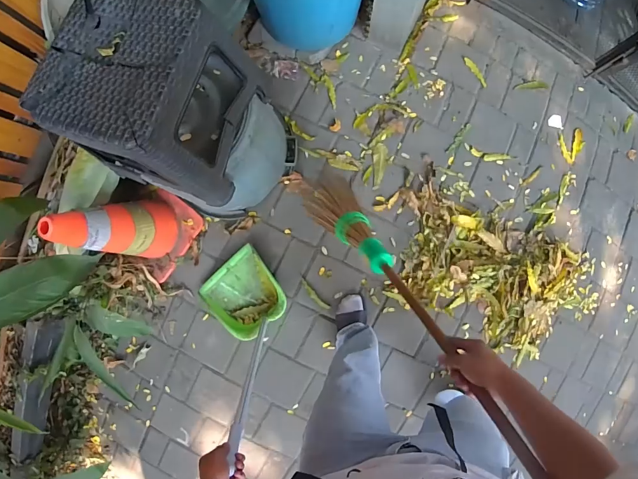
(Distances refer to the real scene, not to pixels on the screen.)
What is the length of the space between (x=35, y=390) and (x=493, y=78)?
2.139 metres

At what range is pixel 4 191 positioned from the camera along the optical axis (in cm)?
87.0

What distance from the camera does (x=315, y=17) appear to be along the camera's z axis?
44.50 inches

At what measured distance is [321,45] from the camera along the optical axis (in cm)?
135.3

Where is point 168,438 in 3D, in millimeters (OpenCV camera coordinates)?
(-652, 879, 1465)

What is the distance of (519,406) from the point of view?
0.467 meters

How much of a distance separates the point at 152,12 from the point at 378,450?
813 mm

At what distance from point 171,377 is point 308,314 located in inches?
25.03

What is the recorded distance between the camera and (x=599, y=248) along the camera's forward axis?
140.8 centimetres

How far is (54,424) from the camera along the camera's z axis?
4.559 ft

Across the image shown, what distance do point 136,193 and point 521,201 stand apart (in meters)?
1.508

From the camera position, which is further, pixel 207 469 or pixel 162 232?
pixel 162 232

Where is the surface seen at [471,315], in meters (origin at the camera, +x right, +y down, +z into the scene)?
(0.593, 0.295, 1.415)

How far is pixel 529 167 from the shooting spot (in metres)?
1.426

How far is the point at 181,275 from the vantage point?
57.17 inches

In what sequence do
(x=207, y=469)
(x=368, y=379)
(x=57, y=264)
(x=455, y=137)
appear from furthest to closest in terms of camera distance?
(x=455, y=137)
(x=368, y=379)
(x=57, y=264)
(x=207, y=469)

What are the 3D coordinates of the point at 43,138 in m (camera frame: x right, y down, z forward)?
(-0.835, -0.304, 0.943)

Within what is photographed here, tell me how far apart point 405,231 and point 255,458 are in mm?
1109

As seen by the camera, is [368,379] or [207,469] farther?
[368,379]

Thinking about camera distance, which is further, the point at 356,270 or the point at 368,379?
the point at 356,270

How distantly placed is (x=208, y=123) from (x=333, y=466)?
78.9cm

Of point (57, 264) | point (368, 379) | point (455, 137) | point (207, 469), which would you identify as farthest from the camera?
point (455, 137)

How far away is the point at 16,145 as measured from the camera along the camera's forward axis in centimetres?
87.4
